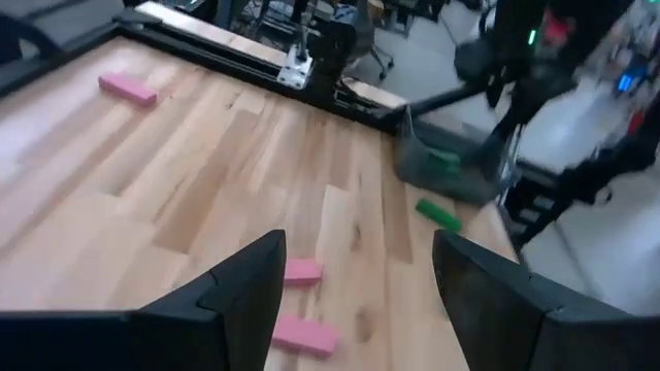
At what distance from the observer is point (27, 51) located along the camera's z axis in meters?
0.45

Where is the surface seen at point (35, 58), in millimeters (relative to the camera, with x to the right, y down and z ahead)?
(-398, -175, 444)

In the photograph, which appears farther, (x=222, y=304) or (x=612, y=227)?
(x=612, y=227)

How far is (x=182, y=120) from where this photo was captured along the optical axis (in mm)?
481

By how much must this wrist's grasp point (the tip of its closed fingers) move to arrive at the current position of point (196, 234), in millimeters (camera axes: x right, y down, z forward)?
(-156, 30, 250)

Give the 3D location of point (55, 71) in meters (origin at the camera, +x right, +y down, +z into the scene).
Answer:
(-0.385, -0.163, 0.460)

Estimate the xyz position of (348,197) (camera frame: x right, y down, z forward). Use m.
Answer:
(0.023, 0.013, 0.486)

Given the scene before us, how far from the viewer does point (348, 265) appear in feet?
1.31

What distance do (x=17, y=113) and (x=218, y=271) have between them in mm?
478

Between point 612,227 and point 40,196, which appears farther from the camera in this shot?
point 612,227

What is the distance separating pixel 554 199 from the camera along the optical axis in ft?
2.38

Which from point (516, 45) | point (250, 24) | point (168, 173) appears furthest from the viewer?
point (250, 24)

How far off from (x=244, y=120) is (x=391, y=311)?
0.36 meters

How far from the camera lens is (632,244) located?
2.56 m

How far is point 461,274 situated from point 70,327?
8.1 centimetres

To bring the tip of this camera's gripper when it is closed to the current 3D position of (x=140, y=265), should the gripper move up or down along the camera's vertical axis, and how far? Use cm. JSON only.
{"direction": "down", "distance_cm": 5.4}

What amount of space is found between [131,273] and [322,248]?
7.84 inches

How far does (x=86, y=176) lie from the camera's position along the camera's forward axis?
361mm

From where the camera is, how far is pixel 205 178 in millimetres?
419

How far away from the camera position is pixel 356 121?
0.65m

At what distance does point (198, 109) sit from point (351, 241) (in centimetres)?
30.7

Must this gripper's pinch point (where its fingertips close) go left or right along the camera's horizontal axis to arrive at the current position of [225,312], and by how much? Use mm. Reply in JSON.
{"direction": "left", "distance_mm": 29}

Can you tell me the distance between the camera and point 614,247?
2427 millimetres

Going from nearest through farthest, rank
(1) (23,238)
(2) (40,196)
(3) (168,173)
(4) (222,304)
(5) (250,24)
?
(4) (222,304), (1) (23,238), (2) (40,196), (3) (168,173), (5) (250,24)

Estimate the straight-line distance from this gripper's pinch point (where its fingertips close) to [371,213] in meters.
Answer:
0.37

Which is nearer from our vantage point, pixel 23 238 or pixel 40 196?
pixel 23 238

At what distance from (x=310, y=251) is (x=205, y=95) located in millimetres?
326
